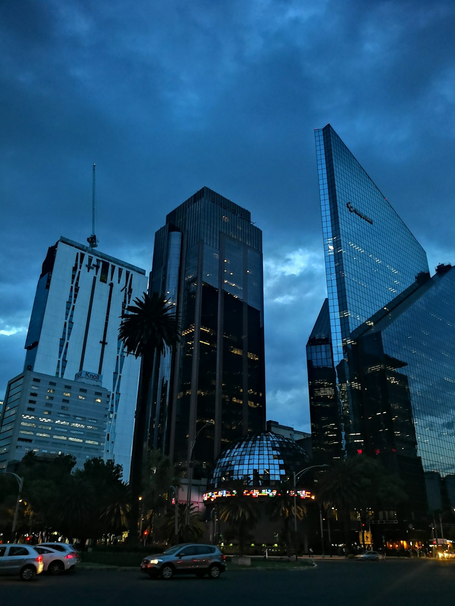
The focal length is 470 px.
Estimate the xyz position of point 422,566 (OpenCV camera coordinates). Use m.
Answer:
(18.75, 25.32, 45.25)

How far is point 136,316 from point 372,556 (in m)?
48.9

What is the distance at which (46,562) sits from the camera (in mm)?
30266

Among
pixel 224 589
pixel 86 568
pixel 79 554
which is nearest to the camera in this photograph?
pixel 224 589

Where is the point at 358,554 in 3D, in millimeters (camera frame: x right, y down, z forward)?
(21863, 41982, 78562)

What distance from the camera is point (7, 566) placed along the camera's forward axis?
25.4 meters

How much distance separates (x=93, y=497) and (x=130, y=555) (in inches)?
1631

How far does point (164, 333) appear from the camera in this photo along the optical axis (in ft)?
193

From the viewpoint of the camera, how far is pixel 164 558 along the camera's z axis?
28.5 meters

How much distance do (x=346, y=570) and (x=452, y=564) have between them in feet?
75.0

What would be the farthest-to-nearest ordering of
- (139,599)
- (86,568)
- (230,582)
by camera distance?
(86,568) > (230,582) > (139,599)

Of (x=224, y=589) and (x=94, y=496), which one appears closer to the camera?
(x=224, y=589)

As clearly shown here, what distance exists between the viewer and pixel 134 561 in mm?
38188

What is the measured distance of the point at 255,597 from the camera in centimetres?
1873

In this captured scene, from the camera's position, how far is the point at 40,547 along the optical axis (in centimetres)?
3269

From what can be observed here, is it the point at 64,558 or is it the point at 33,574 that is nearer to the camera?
the point at 33,574

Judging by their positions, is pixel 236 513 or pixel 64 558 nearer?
pixel 64 558

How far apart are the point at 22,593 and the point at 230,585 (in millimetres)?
10200

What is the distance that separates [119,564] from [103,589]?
19.5 meters

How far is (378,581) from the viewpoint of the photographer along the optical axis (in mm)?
26266

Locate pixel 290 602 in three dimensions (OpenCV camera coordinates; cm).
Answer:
(223, 1070, 1683)

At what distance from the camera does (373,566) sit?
44.4 meters

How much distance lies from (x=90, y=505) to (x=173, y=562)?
51.9m
